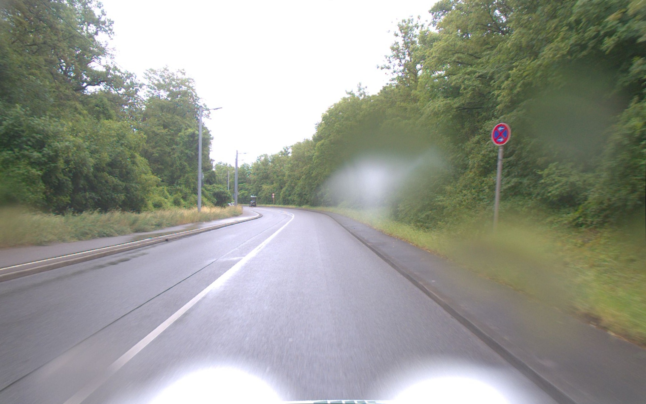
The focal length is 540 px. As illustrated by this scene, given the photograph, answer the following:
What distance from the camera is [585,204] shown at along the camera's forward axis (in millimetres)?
14945

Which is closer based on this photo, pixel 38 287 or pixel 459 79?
pixel 38 287

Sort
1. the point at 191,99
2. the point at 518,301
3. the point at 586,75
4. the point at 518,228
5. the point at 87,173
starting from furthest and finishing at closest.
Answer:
the point at 191,99 > the point at 87,173 > the point at 518,228 > the point at 586,75 > the point at 518,301

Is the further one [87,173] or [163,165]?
[163,165]

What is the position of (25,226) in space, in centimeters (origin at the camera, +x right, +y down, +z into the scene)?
(-962, 85, 1726)

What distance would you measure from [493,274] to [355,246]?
809 centimetres

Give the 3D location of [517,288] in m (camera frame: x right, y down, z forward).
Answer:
(3.10, 1.40, 8.89)

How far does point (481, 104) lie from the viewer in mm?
22780

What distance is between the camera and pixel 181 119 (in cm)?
6625

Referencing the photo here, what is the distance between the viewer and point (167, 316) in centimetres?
716

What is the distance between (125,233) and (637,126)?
64.1ft

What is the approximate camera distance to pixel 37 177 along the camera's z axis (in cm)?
2194

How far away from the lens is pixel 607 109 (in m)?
16.6

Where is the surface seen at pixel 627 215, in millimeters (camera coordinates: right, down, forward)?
(7130, 394, 12922)

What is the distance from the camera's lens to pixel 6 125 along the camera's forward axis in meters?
22.0

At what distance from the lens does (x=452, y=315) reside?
7281mm

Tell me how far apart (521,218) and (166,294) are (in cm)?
1303

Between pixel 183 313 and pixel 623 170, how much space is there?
9.89 metres

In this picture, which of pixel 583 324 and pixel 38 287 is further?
pixel 38 287

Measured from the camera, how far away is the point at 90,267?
1236cm

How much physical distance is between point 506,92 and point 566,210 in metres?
4.46

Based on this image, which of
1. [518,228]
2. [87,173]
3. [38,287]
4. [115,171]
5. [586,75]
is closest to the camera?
[38,287]

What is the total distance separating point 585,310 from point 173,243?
623 inches
